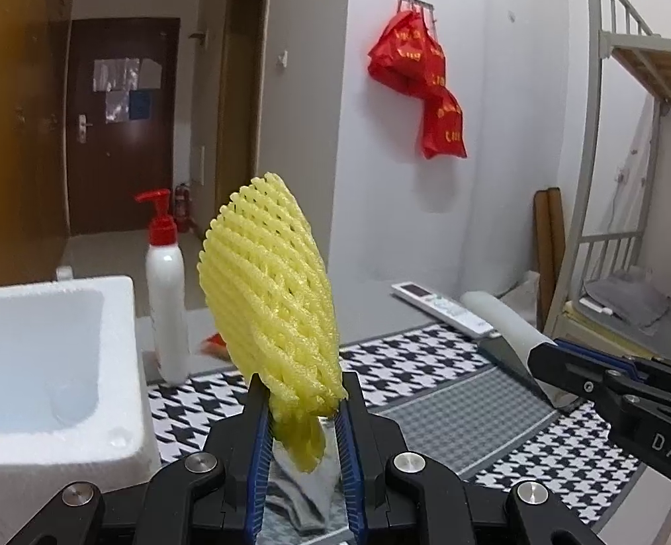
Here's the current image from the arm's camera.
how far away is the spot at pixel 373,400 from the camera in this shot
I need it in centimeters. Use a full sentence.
The camera sees the spot at pixel 373,400 at a depth of 41.4 cm.
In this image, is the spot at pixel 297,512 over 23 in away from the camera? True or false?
false
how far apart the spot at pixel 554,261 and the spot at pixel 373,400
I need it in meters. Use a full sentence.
The segment joining the spot at pixel 554,261 and the spot at pixel 373,400 has a length of 2.250 m.
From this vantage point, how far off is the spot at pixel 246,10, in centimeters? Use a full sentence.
Looking through the camera, the spot at pixel 246,10 is about 233.1 cm away.
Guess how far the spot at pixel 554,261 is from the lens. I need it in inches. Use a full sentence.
The distance between the lens and the spot at pixel 554,261 is 88.1 in.
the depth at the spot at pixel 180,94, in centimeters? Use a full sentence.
The spot at pixel 180,94 lies at roughly 335.5 cm from the camera.
